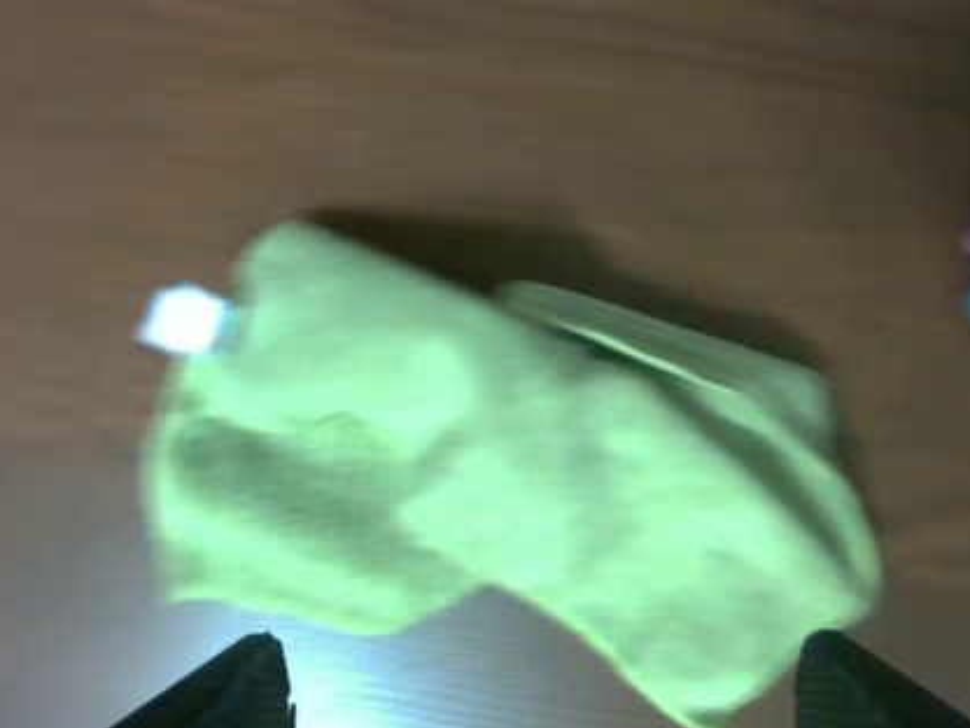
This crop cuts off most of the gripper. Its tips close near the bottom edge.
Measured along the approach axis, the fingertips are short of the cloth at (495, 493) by 184 millimeters.
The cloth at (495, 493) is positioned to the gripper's left.
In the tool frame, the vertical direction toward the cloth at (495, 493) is down.
